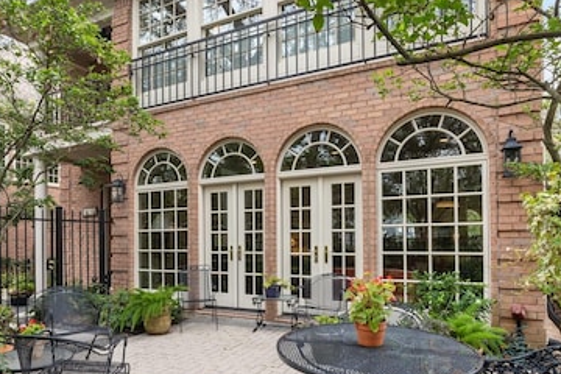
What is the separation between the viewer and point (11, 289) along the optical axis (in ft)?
27.9

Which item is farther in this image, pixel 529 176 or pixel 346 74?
pixel 346 74

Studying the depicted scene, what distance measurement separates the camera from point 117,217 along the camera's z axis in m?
7.91

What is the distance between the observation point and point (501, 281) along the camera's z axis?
5109mm

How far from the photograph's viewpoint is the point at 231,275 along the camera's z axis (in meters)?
6.95

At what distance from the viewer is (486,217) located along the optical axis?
5.30 meters

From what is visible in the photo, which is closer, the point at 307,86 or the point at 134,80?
the point at 307,86

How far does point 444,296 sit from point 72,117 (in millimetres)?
5306

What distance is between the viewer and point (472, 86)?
549cm

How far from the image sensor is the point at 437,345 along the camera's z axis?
2.76 meters

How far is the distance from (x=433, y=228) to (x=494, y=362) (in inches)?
126

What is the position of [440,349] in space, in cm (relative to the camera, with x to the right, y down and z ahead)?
(103, 107, 264)

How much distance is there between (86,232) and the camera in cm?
946

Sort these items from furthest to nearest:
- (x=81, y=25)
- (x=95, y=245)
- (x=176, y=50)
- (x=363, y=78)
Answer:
(x=95, y=245)
(x=176, y=50)
(x=363, y=78)
(x=81, y=25)

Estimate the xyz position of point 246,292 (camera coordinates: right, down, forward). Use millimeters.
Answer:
(-596, 1823, 6790)

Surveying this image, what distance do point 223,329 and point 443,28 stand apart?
506 cm

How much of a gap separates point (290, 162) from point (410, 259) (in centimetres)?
234

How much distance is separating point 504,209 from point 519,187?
30 centimetres

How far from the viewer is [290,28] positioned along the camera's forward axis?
22.2 feet

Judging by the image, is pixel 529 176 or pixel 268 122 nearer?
pixel 529 176

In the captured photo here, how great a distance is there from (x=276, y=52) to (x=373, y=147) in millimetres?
2316

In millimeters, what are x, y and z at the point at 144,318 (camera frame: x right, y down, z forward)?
(-2084, 2008, 5860)

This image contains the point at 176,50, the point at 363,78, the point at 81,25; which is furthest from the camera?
the point at 176,50
